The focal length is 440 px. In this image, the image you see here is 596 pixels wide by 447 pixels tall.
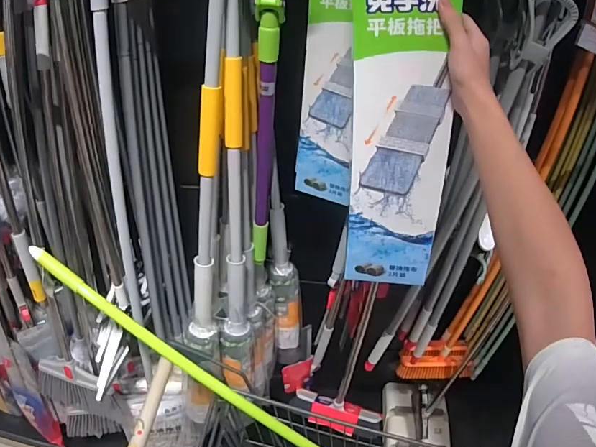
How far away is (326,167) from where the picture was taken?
32.79 inches

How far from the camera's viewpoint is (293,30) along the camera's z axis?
690 millimetres

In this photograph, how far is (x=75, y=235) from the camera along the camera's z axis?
0.93m

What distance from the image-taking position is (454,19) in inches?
17.51

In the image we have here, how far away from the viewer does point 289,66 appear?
2.418 feet

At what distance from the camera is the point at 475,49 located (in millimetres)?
463

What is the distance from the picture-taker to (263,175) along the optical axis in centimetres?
83.8

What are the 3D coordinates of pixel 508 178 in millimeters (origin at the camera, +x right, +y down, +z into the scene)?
(213, -50, 410)

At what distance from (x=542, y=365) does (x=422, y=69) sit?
351mm

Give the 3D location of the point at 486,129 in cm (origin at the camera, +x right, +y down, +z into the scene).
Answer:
(20.5, -10.5, 44.3)

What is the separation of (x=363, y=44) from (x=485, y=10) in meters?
0.46

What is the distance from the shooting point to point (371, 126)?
1.796ft

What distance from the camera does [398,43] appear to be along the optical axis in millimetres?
482

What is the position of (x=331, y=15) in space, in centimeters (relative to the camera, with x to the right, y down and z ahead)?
(6.2, -33.5, 65.4)
